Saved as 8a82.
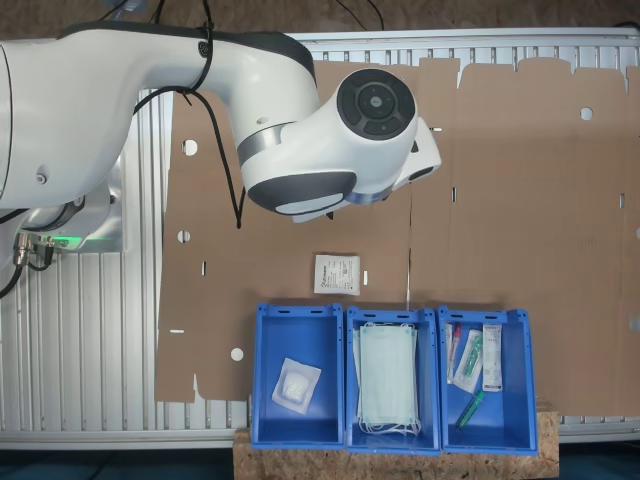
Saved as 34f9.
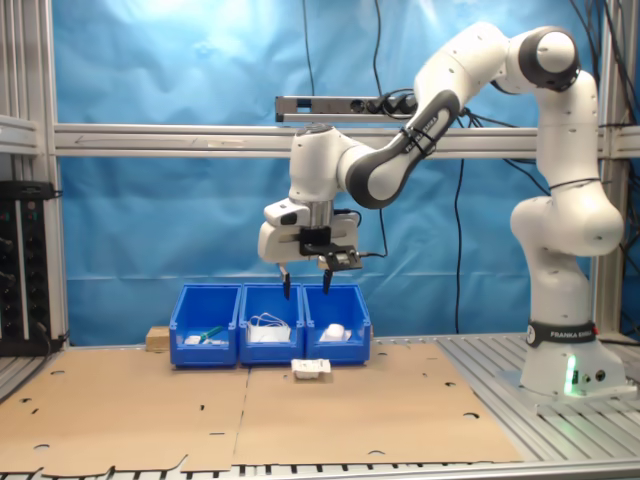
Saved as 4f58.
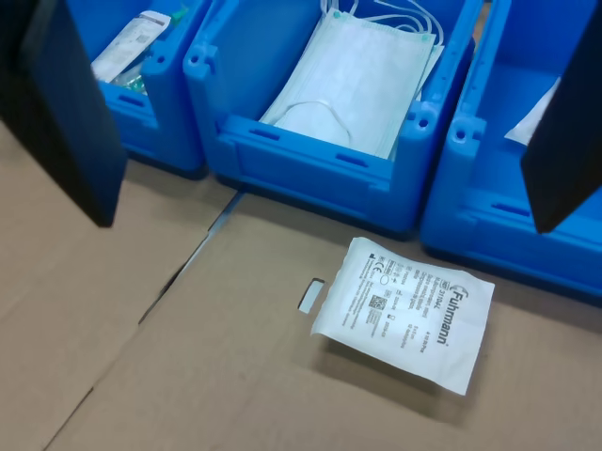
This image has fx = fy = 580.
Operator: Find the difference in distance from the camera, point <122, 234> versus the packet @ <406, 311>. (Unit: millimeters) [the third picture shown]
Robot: 75 mm
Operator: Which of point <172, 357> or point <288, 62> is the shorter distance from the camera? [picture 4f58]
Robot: Point <172, 357>
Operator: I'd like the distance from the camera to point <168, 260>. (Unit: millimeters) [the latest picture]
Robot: 375 mm
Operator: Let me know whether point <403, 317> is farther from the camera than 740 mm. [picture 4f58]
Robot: No
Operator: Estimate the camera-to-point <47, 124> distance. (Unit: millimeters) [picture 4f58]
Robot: 89 mm
